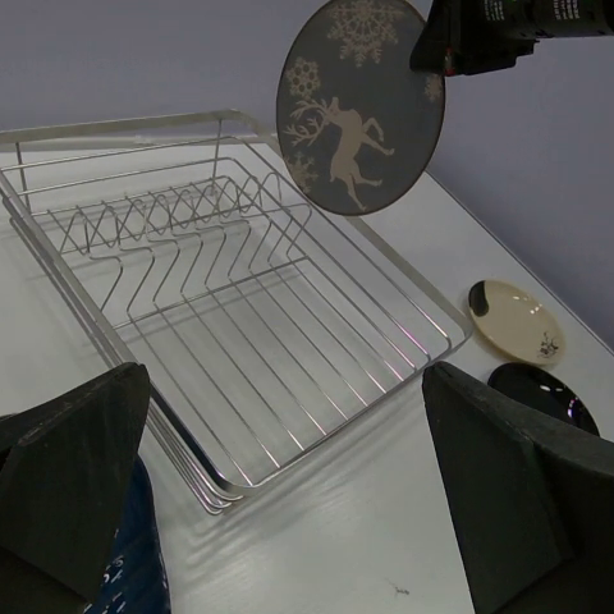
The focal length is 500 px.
vertically in the picture, does the rack at x=274, y=320 go down or up to reach the flower design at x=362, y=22?
Up
Quick check: is the rack at x=274, y=320 left or right of the hand in the frame?
Left
Would the gripper be moving toward the flower design if it shifted to the right?
Yes
do the fingertips undershoot the flower design when the gripper goes 0.85 m forward?
No
Is advancing the gripper 0.1 m enough to take its fingertips past the rack at x=274, y=320?
No
